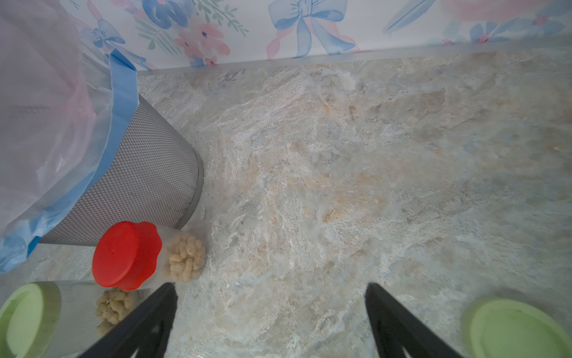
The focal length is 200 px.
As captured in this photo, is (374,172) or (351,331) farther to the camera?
(374,172)

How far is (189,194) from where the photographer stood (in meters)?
0.349

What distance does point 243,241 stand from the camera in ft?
1.044

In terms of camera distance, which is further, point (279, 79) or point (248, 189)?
point (279, 79)

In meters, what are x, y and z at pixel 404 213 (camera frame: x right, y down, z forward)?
(0.175, 0.043, 0.267)

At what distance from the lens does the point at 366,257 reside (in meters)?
0.262

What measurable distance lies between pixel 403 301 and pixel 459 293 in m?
0.058

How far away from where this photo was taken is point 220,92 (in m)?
0.462

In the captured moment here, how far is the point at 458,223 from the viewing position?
247 mm

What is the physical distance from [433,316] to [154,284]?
1.074 feet

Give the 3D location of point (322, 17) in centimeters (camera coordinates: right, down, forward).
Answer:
(9.2, -28.2, 37.4)

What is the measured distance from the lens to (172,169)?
1.001 feet

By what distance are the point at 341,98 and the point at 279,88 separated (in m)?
0.129

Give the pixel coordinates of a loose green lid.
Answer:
[520,328]

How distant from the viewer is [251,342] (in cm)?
26.5

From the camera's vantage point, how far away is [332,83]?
0.379 m

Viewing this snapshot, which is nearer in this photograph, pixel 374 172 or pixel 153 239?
pixel 153 239

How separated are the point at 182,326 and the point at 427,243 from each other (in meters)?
0.355
